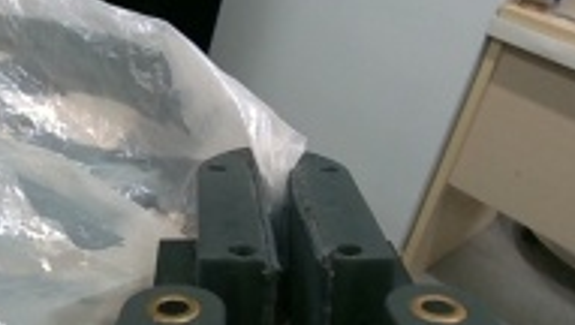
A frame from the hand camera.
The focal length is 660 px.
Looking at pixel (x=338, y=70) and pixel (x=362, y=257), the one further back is pixel (x=338, y=70).
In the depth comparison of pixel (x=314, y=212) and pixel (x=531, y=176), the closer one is pixel (x=314, y=212).
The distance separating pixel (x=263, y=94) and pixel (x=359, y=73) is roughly 31 centimeters.
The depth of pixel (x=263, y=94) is 180 centimeters.
